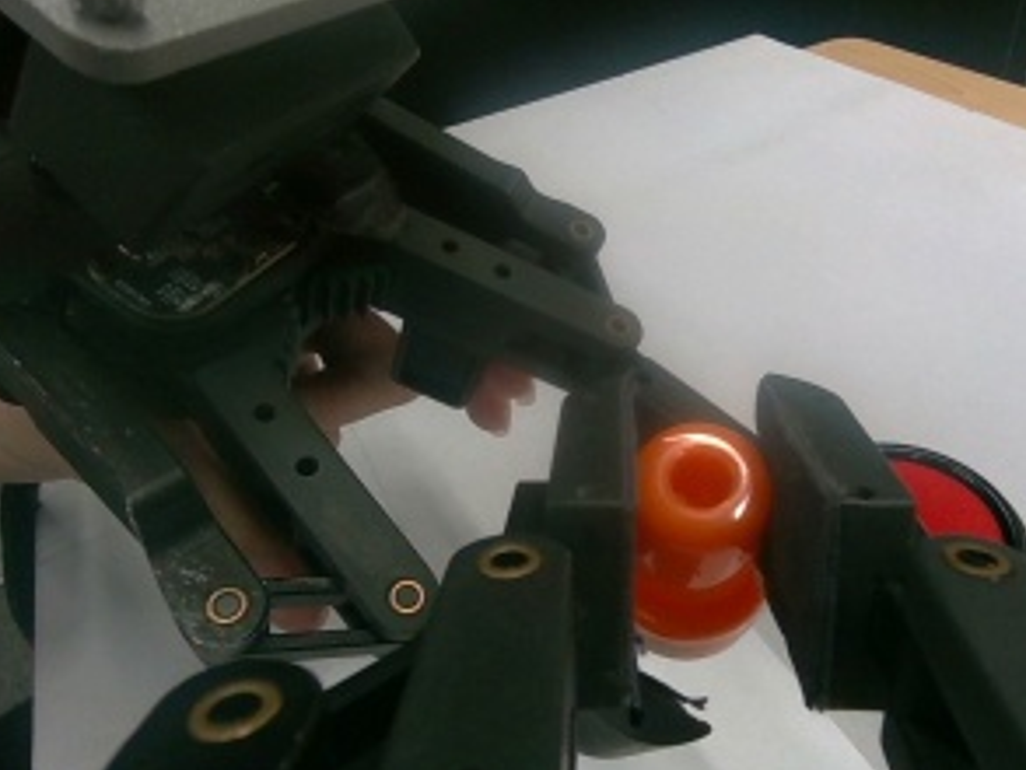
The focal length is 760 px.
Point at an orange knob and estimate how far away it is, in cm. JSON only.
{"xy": [705, 477], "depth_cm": 9.6}
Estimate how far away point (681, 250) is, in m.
0.358
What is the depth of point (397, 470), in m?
0.266
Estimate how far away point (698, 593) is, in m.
0.096
